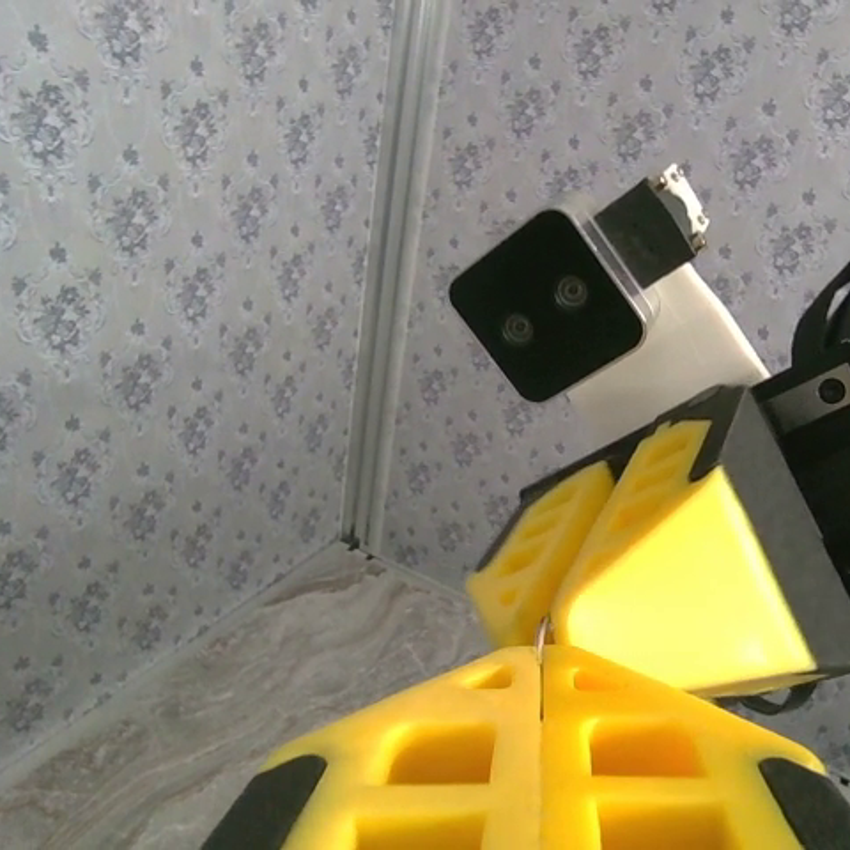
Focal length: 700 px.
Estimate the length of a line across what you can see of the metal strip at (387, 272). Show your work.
Physical size ≈ 5.2 cm
Edges: (366, 270), (412, 275)
Size in pixels = √((412 − 366)² + (275 − 270)²) = 46 px
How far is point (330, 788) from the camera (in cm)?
5.9
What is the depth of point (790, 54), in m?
0.592
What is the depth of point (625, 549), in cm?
10.8
